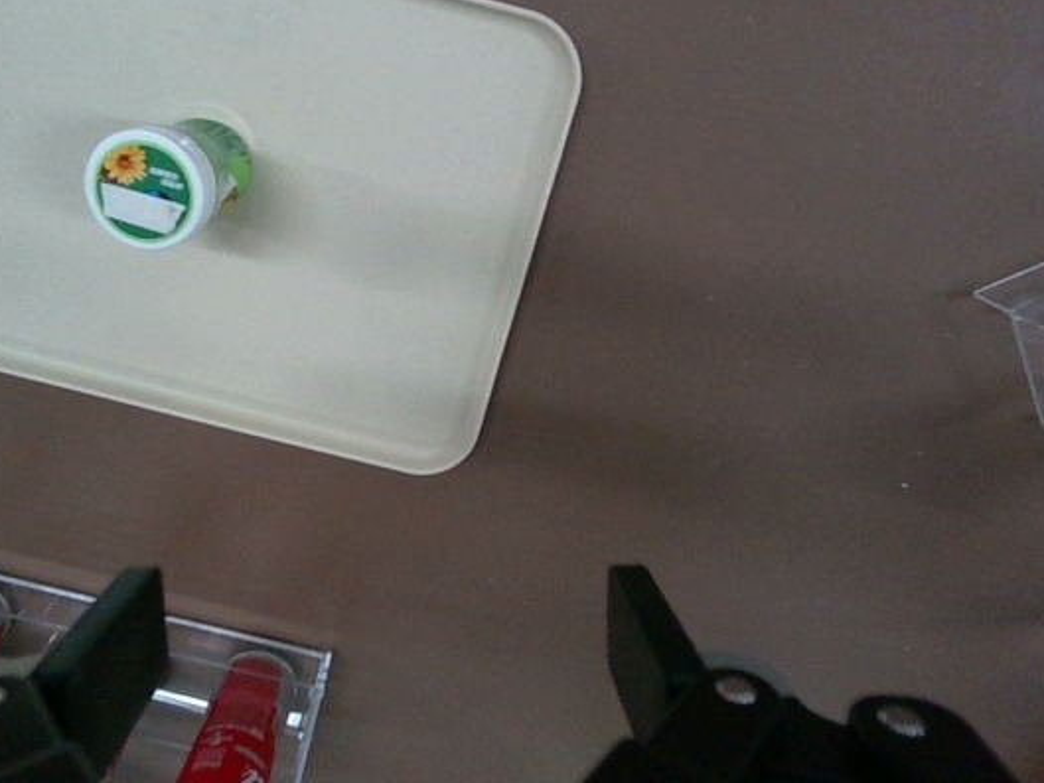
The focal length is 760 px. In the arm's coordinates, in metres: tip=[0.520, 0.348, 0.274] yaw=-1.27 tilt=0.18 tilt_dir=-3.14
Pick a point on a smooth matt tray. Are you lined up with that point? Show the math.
Smooth matt tray: pixel (22, 18)
Going straight down, the gripper lands at: (448, 255)
Error right in the image ≈ -0.220 m
Error up in the image ≈ 0.129 m
Image right, in the arm's axes = (cos(yaw), sin(yaw)) = (cos(-1.27), sin(-1.27)) = (0.296, -0.955)
Image up, in the arm's axes = (-sin(yaw), cos(yaw)) = (0.955, 0.296)
Move = error right * image right + error up * image up = -0.220 * (0.296, -0.955) + 0.129 * (0.955, 0.296) = (0.058, 0.248) m
New position = tip + move = (0.520, 0.348) + (0.058, 0.248) = (0.578, 0.596) m
Length of the move = sqrt(0.058^2 + 0.248^2) = 0.255 m
Lined up (within 0.02 m)? 0.255 >= 0.02, so no
